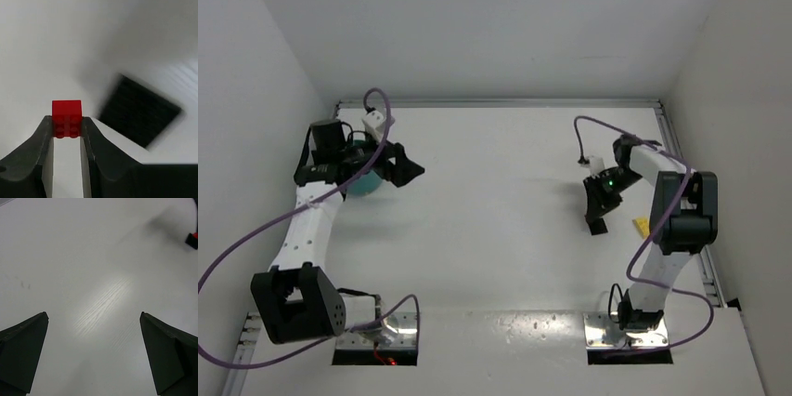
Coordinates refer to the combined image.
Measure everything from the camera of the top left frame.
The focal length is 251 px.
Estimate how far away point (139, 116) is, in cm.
17.4
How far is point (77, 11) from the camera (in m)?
0.155
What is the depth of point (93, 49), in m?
0.165
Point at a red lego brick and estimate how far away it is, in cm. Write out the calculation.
Pixel: (67, 114)
Opposite edges: (67, 100), (67, 137)
Size in the image = 137 - 100 = 37 px
Physical size ~ 2.1 cm
Distance from the camera = focal length * physical size / size in the image = 251 * 2.1 / 37 = 14.2 cm
